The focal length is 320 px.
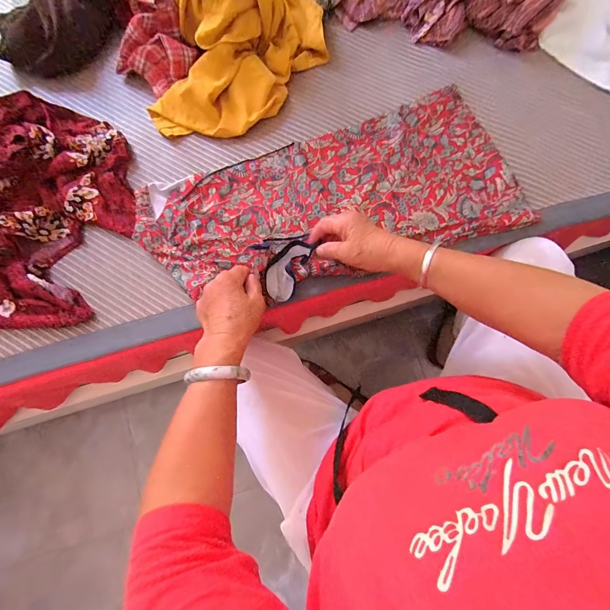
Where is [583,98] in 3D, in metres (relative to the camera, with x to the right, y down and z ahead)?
(0.471, -0.349, 0.538)

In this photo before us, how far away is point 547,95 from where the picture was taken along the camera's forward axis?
569 mm

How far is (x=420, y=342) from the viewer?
2.803 feet

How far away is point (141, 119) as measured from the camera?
0.55 metres

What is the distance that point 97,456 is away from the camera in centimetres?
81.8

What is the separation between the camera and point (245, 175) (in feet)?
1.66

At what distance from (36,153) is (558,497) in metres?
0.72

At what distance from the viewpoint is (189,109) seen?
52.1 cm

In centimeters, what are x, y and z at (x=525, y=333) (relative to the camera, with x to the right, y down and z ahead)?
(22.1, 2.9, 32.0)

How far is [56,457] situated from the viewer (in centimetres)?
77.9

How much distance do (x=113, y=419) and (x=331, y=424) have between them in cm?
63.6

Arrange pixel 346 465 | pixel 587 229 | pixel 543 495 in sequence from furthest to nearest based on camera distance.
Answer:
pixel 587 229, pixel 346 465, pixel 543 495

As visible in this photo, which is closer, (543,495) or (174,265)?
(543,495)

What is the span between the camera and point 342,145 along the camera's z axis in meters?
0.52

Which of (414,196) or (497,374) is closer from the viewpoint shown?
(497,374)

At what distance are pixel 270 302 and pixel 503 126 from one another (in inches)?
23.20

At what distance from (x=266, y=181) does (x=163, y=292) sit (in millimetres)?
236

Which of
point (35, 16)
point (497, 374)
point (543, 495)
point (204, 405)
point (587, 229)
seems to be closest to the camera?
point (543, 495)

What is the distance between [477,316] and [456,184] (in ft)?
0.86

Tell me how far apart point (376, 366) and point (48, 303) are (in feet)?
2.41

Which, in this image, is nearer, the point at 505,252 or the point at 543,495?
the point at 543,495

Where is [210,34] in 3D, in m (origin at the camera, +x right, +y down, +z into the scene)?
(-0.143, -0.412, 0.485)

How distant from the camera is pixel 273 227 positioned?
49.0cm
